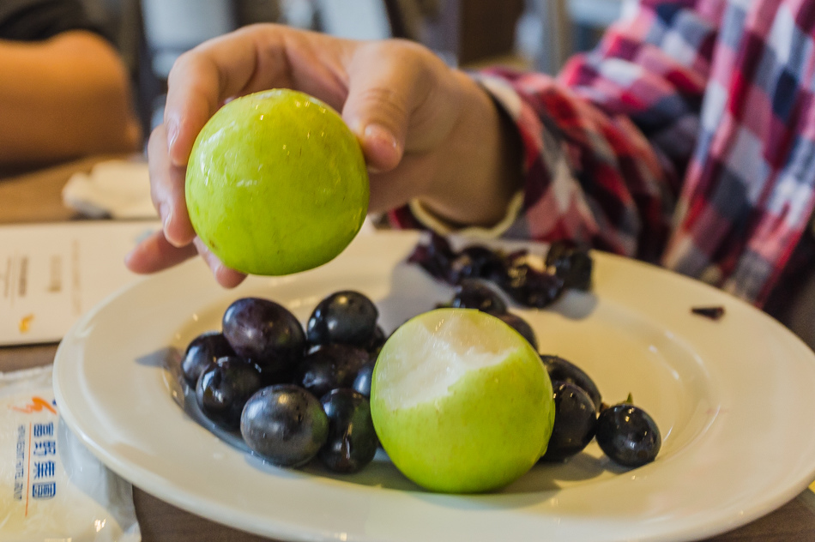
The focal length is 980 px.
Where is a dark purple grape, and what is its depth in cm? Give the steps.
Position in the image: (284, 424)
Opposite edges: (244, 408), (324, 442)
Span in pixels = √((324 − 244)² + (442 − 408)²) = 87 px
Physical span ≈ 2.5 cm
Depth = focal length × physical span ÷ span in pixels = 980 × 2.5 ÷ 87 = 28.2 cm
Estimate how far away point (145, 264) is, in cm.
36.9
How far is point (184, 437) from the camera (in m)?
0.287
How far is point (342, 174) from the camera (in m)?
0.292
